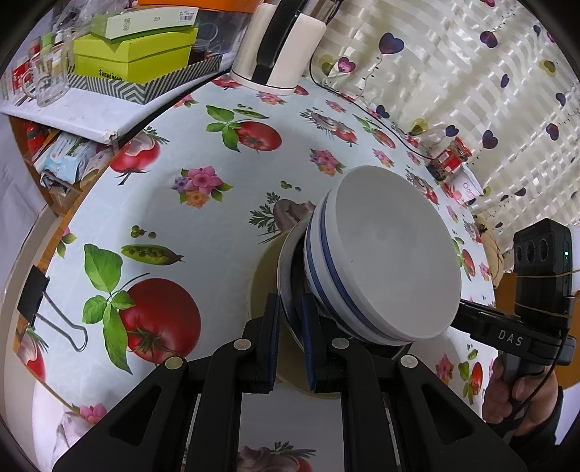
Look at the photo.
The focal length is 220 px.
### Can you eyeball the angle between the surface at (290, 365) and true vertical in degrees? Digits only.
89

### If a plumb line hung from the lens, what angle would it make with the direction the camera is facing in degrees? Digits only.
37

